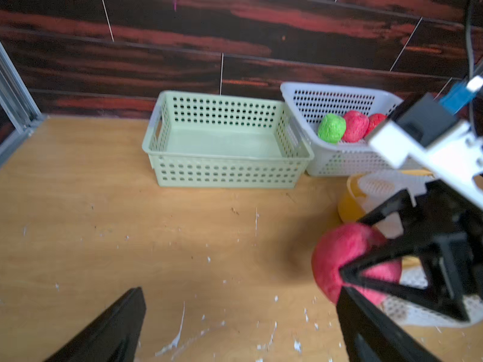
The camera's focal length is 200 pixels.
Query: Give the horizontal offset in the image from the fingertips to the white basket located at (345,159).
a) 20.9 centimetres right b) 20.9 centimetres left
Result: a
Query: Tell me whether the pale green perforated basket located at (219,141) is left or right of the end effector.
a) right b) left
Result: b
Query: What advance is still needed to bring the fingertips level with the pale green perforated basket located at (219,141)?
a) 87.6 centimetres b) 40.9 centimetres
Result: b
Query: Project the fingertip-to-white basket located at (345,159) vector onto the approach axis: how long is it?
a) 30.7 centimetres b) 19.8 centimetres
Result: a
